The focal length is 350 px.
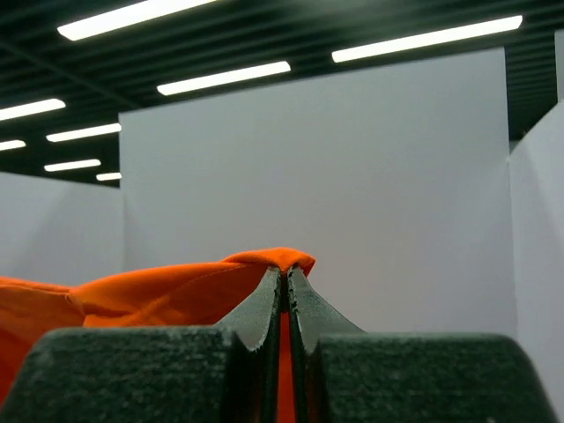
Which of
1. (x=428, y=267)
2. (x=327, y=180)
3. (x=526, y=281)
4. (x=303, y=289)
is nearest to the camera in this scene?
(x=303, y=289)

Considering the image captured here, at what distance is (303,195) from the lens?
39.04 inches

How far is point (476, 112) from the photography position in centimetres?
85.9

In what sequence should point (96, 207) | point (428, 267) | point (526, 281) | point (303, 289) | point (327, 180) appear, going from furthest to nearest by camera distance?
1. point (96, 207)
2. point (327, 180)
3. point (428, 267)
4. point (526, 281)
5. point (303, 289)

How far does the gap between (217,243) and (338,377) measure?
1.067 meters

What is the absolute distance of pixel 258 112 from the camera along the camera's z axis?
40.97 inches

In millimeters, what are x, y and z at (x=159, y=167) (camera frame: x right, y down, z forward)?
(-428, -163, 1145)

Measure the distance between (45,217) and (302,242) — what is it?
2.345ft

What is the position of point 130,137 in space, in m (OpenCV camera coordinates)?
(-0.546, -0.276, 1.189)

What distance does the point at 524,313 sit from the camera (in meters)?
0.770

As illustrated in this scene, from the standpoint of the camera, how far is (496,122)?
845mm

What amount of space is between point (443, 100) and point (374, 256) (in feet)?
1.443

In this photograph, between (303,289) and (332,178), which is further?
(332,178)

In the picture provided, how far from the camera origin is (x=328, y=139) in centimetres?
97.3

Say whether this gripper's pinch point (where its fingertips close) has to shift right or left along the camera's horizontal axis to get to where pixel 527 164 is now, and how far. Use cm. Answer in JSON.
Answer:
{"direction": "right", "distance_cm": 52.0}

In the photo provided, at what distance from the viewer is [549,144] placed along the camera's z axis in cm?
64.2

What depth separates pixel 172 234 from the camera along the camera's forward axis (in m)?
1.124

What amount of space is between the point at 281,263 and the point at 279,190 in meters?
0.877

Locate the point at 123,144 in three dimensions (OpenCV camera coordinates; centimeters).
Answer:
(-57.4, -25.1, 119.8)

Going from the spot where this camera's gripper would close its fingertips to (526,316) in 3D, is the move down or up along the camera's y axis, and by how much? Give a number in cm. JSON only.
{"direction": "down", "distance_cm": 20.3}

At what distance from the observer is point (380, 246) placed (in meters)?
0.921

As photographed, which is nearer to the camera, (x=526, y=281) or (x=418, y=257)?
(x=526, y=281)

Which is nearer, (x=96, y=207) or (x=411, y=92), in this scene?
(x=411, y=92)

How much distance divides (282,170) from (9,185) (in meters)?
0.704

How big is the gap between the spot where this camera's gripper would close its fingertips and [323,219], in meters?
0.827

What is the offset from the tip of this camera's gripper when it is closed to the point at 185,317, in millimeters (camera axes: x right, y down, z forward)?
(-51, 33, 25)

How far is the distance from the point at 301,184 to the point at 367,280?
0.321 meters
